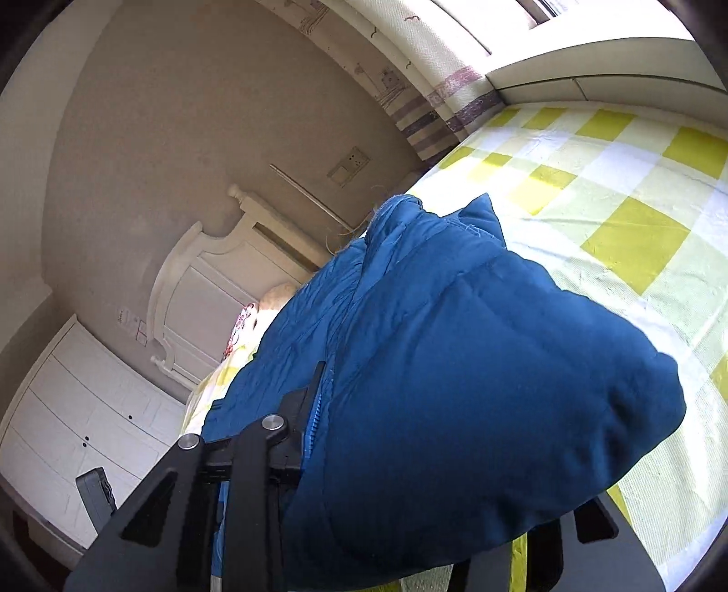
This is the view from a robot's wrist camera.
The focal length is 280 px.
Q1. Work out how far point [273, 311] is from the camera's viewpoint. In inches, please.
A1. 44.8

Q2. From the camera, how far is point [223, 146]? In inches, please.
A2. 38.4

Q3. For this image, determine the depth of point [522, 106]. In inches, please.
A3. 12.1

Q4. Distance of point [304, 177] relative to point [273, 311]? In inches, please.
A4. 22.8

